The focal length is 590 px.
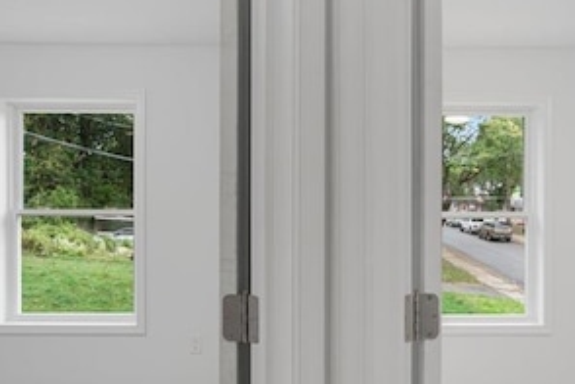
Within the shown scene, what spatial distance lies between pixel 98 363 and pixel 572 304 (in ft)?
10.8

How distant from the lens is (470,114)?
14.0ft

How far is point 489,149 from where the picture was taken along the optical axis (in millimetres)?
4248

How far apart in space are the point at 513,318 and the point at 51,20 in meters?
3.61

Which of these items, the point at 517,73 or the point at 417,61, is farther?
the point at 517,73

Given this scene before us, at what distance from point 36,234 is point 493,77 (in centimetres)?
343

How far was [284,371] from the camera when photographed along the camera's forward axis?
1061 mm

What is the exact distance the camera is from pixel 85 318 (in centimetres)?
426

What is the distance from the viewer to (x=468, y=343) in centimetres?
397

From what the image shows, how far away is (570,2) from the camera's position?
331 cm

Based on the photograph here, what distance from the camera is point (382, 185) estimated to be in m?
1.07

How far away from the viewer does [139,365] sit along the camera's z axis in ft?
13.3

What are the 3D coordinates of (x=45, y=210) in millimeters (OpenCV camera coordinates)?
(-1693, 146, 4316)

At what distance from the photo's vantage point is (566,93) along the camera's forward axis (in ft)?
13.3

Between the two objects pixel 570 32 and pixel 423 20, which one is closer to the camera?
pixel 423 20

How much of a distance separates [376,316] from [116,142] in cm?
363

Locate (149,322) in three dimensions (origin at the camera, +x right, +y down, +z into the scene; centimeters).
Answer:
(-93, 90, 407)

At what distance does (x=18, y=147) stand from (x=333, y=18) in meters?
3.82

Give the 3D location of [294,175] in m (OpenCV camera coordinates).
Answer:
(0.02, -0.03, 1.07)

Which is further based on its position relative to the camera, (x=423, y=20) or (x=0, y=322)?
(x=0, y=322)

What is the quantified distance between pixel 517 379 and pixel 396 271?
3.40 meters
